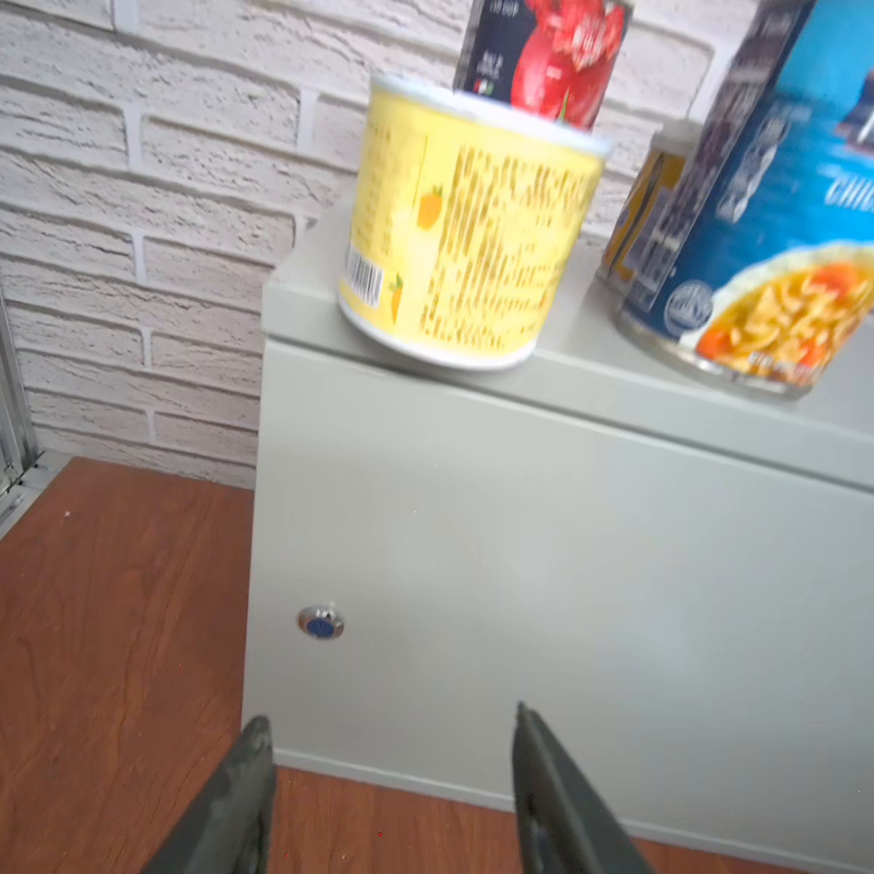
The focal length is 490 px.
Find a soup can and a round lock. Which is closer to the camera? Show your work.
Soup can: pixel (478, 180), depth ≈ 12.8 cm
Round lock: pixel (317, 620), depth ≈ 27.8 cm
Comparison: 12.8 < 27.8
Answer: soup can
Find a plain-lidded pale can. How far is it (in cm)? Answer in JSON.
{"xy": [677, 138], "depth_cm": 24.7}
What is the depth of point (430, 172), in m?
0.130
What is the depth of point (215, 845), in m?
0.064
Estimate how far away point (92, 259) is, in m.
0.486
